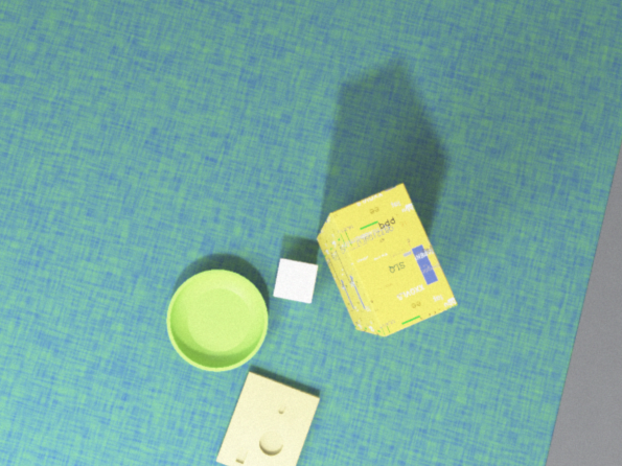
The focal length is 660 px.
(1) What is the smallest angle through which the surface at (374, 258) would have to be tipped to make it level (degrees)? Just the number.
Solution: 0
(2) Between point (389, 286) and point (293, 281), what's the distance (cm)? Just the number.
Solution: 15
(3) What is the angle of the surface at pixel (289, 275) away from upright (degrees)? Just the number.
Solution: 90
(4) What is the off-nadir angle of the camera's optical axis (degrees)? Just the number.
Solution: 7
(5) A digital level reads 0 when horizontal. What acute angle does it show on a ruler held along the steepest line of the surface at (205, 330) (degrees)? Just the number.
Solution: 0
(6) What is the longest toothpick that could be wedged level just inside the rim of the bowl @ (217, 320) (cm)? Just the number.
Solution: 9
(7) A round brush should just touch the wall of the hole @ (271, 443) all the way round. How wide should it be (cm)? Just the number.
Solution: 2
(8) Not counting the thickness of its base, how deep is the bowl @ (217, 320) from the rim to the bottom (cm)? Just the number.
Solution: 2
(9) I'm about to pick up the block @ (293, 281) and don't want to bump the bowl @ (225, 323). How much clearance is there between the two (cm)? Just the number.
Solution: 1
